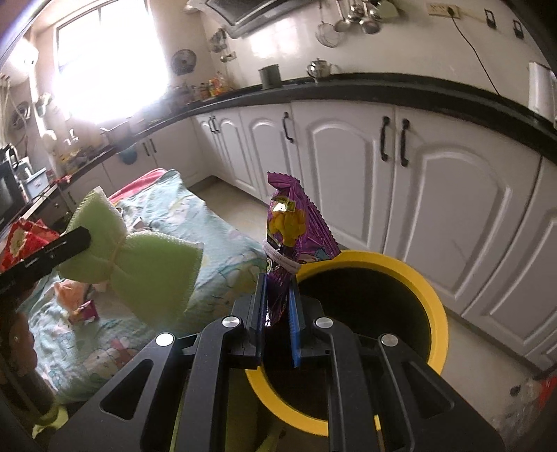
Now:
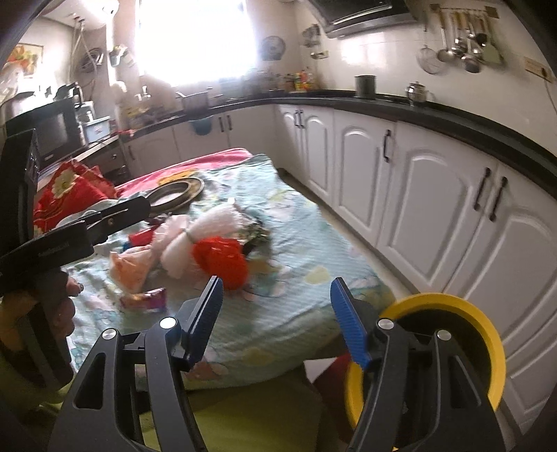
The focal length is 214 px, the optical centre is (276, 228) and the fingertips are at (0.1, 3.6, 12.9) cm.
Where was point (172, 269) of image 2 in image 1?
[97, 285]
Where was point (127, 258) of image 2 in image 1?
[67, 285]
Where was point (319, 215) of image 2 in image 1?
[205, 210]
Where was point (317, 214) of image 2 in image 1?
[204, 210]
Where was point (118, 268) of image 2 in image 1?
[62, 295]
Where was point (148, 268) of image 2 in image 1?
[83, 289]
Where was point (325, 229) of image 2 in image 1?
[209, 221]
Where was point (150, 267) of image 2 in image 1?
[85, 289]
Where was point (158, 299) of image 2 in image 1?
[90, 309]
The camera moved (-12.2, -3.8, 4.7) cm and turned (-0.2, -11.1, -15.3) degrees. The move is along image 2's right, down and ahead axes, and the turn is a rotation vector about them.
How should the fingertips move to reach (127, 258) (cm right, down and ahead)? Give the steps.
In image 1: (67, 285)
Lens distortion: too large to triangulate
Depth ≈ 24.5 cm
Right of the camera ≈ -21.0 cm
Down from the camera ≈ 4.3 cm
From the fingertips = (right, down, depth) - fingertips = (-21.0, 4.3, 24.5) - (0.1, 3.6, 12.9) = (-21.1, 0.7, 11.6) cm
Would closing now pinch that exact spot? no
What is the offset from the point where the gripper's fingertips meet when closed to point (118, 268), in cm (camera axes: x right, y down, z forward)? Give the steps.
In image 1: (62, 295)
Lens distortion: too large to triangulate
Depth ≈ 23.4 cm
Right of the camera ≈ -22.0 cm
Down from the camera ≈ 5.5 cm
From the fingertips = (right, down, depth) - fingertips = (-22.0, 5.5, 23.4) - (0.1, 3.6, 12.9) = (-22.1, 1.9, 10.5) cm
Would closing now pinch that exact spot? no
